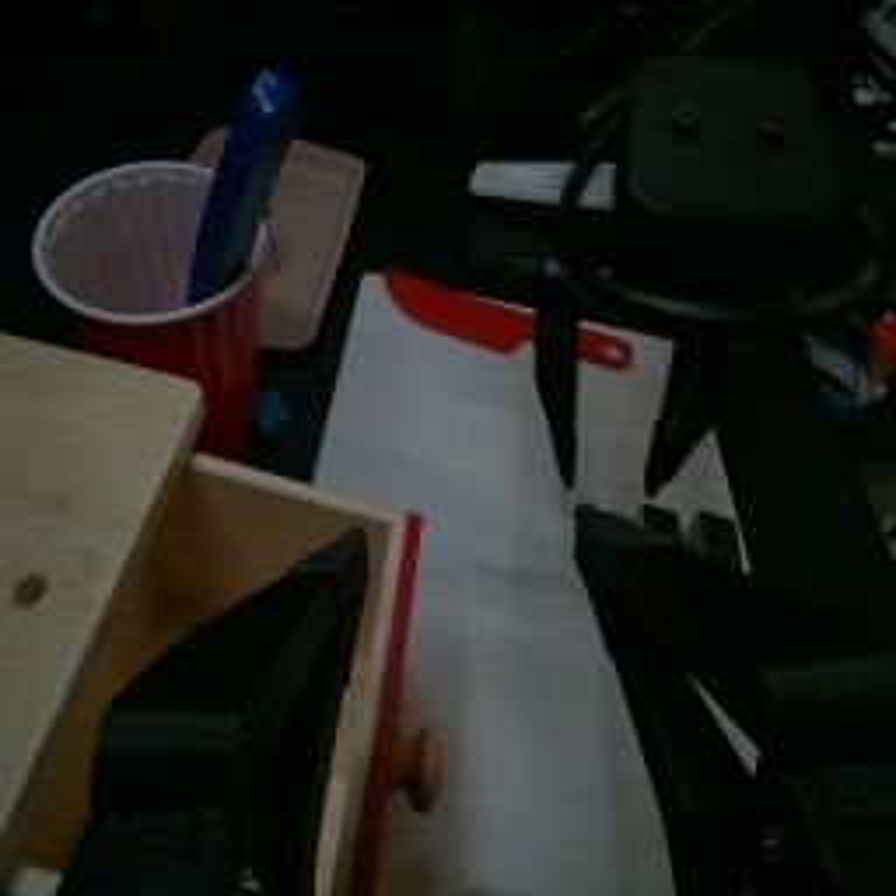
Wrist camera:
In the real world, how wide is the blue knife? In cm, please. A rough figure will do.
2
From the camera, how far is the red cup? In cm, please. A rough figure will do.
29
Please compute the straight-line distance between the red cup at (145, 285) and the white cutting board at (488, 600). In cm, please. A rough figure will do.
22
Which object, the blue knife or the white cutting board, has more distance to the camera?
white cutting board
